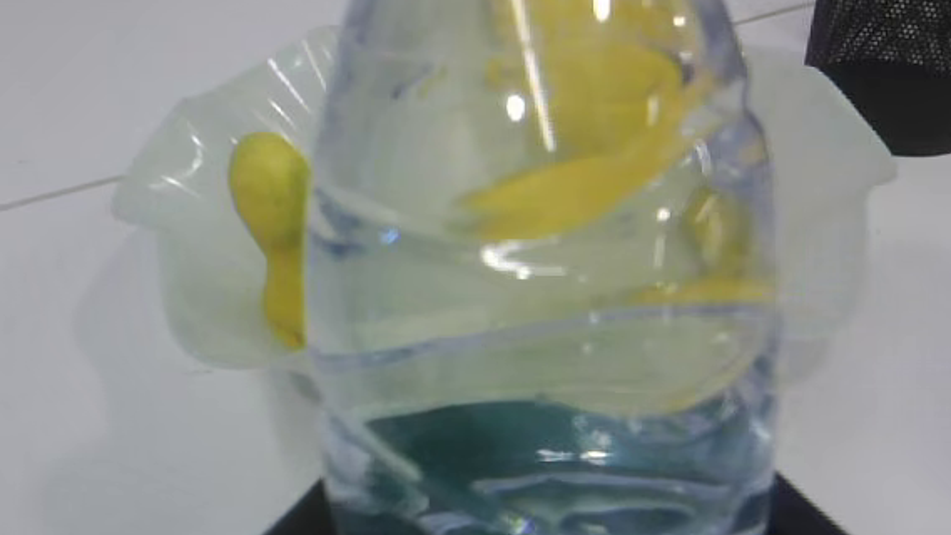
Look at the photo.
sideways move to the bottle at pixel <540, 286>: 2 millimeters to the left.
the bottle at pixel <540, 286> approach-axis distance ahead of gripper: 154 millimeters.
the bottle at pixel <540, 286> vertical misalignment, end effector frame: 24 millimeters down.
